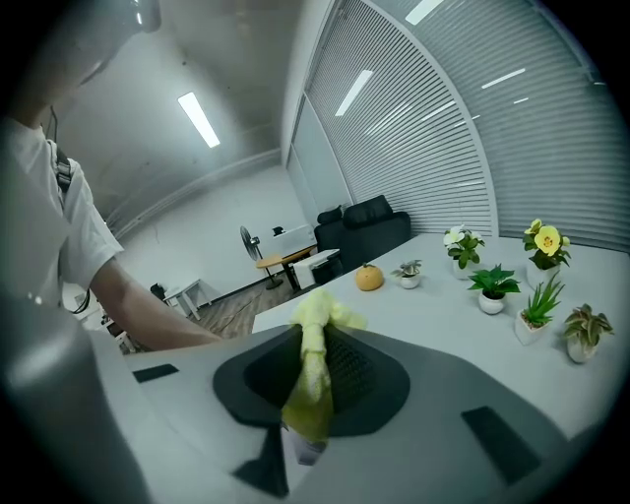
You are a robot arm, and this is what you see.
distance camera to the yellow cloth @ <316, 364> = 3 inches
